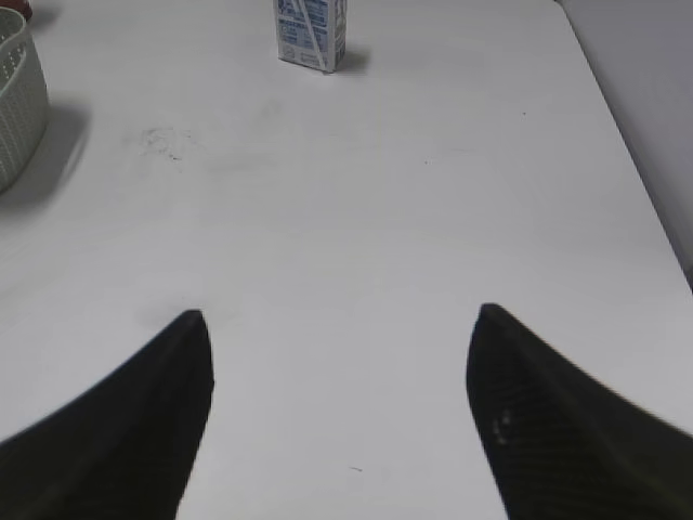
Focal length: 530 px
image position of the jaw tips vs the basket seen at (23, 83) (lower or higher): lower
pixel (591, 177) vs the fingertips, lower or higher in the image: higher
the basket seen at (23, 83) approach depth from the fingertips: 0.343 metres
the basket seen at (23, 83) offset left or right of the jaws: 0.246 metres left
